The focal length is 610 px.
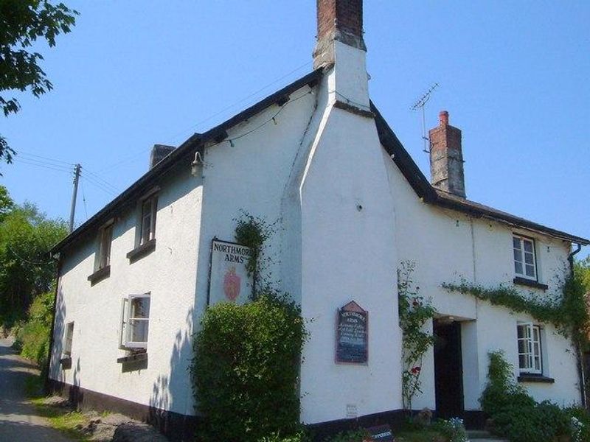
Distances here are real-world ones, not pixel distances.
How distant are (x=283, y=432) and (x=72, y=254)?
1218 cm

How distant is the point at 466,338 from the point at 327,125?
6634 millimetres

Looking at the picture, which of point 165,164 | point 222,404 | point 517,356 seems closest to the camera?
point 222,404

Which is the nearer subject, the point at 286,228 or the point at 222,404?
the point at 222,404

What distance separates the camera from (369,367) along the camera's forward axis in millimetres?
11539

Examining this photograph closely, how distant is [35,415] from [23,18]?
10.1m

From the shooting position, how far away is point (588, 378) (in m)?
17.5

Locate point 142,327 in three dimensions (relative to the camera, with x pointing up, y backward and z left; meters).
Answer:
(-2.24, -12.85, 3.20)

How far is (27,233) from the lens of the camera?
1292 inches

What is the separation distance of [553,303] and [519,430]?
5194 mm

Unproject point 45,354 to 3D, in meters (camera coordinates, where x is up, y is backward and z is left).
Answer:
(-5.19, -23.72, 9.68)

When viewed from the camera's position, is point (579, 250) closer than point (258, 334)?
No

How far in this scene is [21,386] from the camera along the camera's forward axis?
2047 centimetres

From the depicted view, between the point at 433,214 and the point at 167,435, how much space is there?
323 inches

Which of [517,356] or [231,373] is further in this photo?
[517,356]

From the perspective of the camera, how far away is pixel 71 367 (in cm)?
1720

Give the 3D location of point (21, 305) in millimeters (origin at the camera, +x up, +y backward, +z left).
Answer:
(-4511, -32688, 14636)

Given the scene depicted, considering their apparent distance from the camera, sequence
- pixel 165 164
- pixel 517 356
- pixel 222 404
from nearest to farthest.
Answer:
pixel 222 404 → pixel 165 164 → pixel 517 356

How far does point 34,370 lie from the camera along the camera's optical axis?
24750mm

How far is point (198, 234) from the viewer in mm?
10891

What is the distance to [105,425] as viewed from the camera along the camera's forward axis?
12297 mm

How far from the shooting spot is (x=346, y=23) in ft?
43.4

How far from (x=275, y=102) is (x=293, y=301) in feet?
13.3
